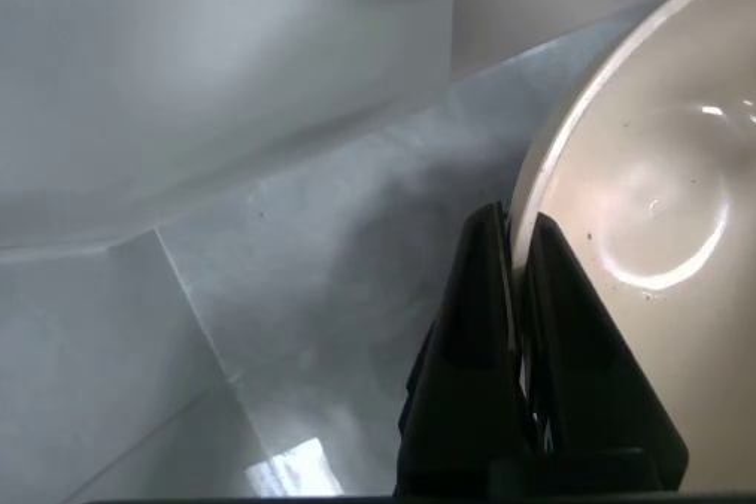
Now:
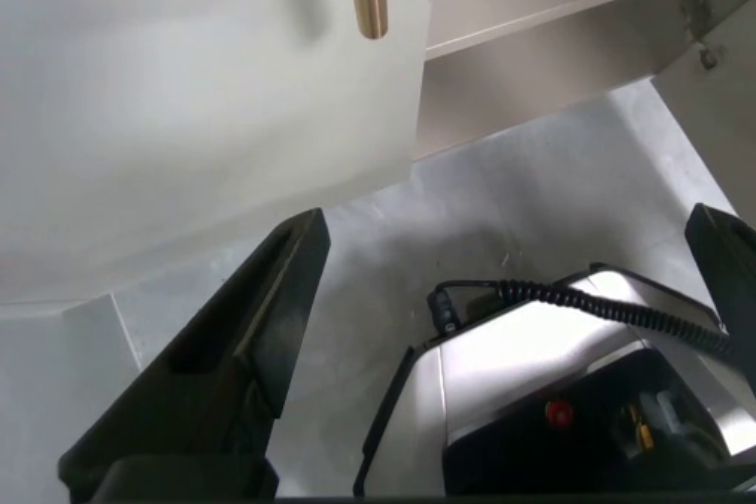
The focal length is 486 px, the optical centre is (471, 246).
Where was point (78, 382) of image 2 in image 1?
[132, 317]
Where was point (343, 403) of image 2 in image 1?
[389, 335]
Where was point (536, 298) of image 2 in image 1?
hidden
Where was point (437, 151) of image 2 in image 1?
[476, 67]
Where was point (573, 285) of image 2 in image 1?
hidden
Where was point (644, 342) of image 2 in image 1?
hidden
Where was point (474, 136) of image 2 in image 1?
[518, 48]
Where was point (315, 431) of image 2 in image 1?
[362, 362]
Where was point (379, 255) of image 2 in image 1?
[418, 185]
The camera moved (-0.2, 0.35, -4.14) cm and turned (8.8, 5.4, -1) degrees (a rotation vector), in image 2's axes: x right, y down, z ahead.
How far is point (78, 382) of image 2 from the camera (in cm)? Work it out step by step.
Match in image 1: (132, 317)
Lens distortion: small
Without the rotation = (132, 317) rotated by (-8.8, -5.4, 1) degrees = (42, 397)
Parallax in x = 42 − 78 = -36 px
Pixels from centre = 42 − 471 = -429 px
Depth = (focal length × move right − pixels from centre × move ahead) ÷ parallax = (486 × (-0.2) − (-429) × (-4.14)) ÷ (-36) = (-97.2 − 1776.06) ÷ (-36) = -1873.26 ÷ (-36) = 52.0 cm
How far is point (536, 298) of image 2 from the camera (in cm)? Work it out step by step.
Match in image 1: hidden, so can't triangulate
Depth by eye ≈ 50.5 cm
